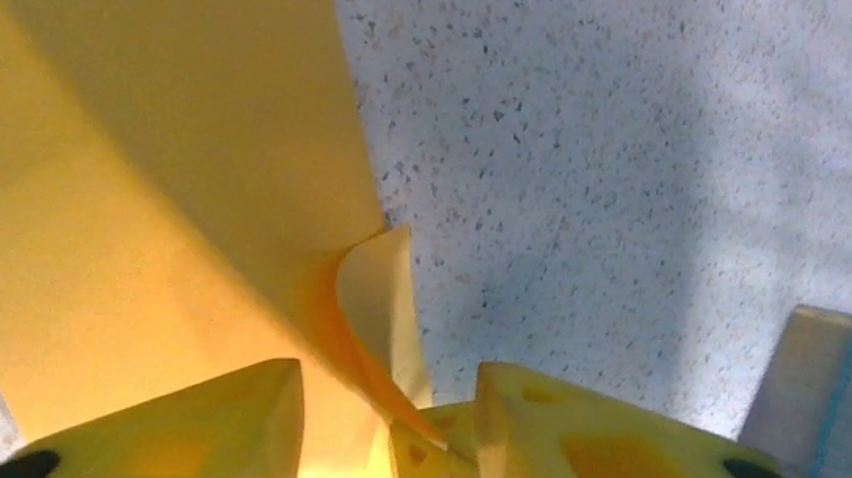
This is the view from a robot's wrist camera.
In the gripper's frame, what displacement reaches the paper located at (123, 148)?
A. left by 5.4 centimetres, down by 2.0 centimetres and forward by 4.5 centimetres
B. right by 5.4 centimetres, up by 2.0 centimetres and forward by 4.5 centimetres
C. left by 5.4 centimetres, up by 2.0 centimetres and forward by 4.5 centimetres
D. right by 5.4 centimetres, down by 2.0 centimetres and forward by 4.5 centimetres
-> C
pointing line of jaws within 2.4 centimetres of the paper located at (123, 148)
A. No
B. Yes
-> A
